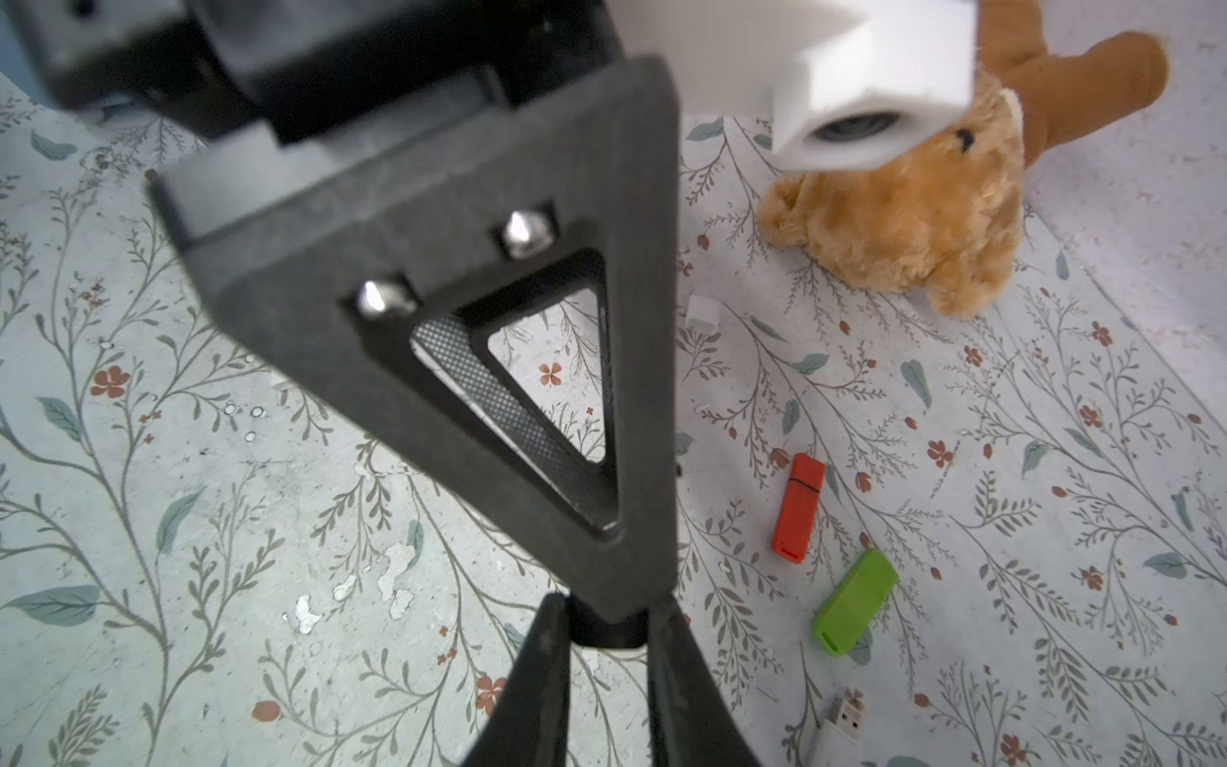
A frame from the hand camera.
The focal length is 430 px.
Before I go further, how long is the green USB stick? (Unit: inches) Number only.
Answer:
2.3
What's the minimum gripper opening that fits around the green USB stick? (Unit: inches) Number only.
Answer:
0.9
